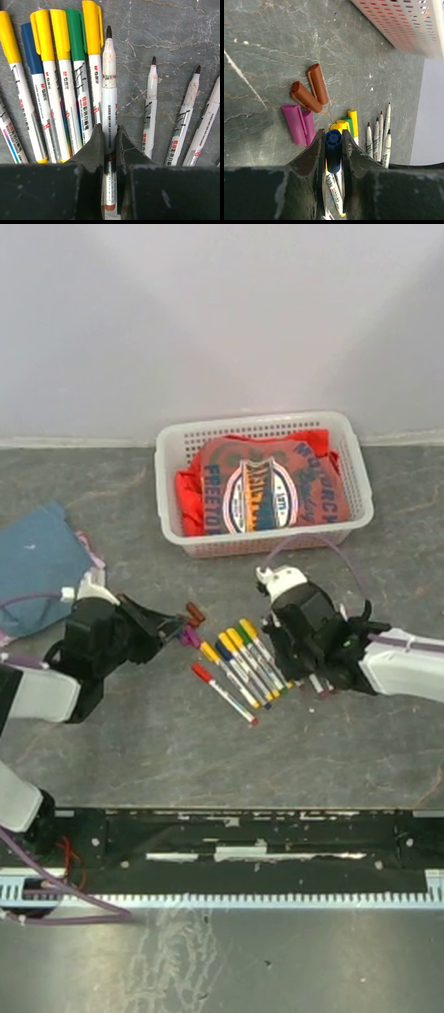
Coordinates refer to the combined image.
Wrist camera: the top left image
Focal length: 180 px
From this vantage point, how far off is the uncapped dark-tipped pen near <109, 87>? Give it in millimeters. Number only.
111
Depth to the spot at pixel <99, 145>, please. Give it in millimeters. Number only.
99
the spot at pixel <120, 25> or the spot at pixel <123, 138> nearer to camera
spot at pixel <123, 138>
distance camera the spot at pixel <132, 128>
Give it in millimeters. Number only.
169
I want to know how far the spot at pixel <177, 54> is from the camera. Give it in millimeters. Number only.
153
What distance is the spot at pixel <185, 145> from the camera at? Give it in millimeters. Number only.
169
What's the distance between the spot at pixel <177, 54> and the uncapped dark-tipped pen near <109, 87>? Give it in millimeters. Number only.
80
